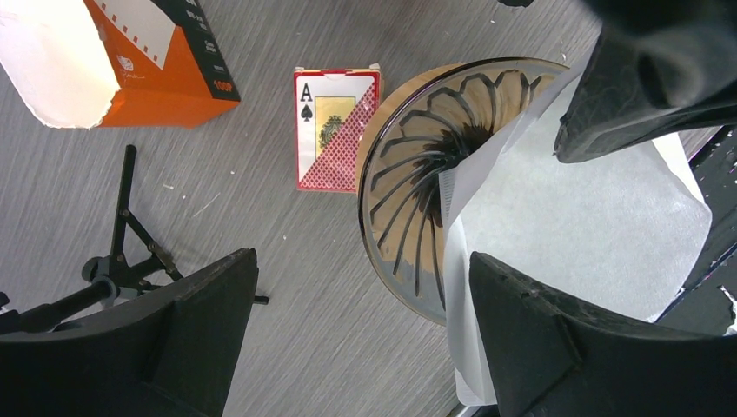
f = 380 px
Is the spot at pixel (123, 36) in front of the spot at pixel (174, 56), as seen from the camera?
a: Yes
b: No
a: Yes
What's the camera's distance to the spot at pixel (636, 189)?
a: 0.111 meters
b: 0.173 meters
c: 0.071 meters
a: 0.111 meters
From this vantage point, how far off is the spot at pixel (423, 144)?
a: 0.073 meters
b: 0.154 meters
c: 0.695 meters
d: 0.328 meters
b: 0.154 meters
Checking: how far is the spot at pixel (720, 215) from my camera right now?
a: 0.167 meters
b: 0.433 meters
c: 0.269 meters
c: 0.269 meters
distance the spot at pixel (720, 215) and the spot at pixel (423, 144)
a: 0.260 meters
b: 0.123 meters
a: 0.260 meters
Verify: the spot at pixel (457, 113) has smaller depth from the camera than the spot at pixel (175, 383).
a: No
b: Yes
a: No
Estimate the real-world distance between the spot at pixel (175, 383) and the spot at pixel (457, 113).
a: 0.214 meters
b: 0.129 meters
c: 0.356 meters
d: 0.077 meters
b: 0.129 meters
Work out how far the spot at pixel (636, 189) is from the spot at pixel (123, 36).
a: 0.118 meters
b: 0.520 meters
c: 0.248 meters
c: 0.248 meters
